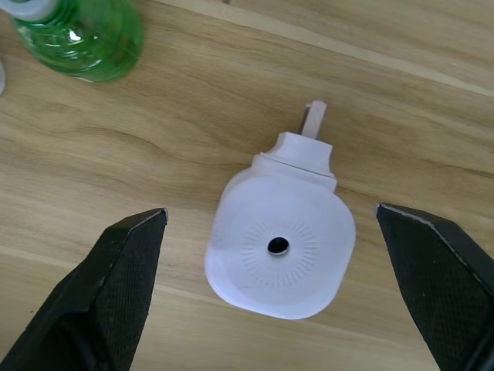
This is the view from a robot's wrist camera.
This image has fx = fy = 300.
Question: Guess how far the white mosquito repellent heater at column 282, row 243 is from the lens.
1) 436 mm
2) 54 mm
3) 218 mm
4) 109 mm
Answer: 4) 109 mm

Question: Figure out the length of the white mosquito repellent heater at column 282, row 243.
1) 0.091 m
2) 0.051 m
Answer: 1) 0.091 m

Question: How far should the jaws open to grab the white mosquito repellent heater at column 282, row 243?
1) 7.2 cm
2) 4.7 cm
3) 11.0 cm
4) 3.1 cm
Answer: 2) 4.7 cm

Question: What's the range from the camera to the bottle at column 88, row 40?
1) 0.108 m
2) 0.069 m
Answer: 1) 0.108 m

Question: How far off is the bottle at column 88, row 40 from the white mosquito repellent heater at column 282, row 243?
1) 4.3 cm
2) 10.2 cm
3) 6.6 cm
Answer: 2) 10.2 cm

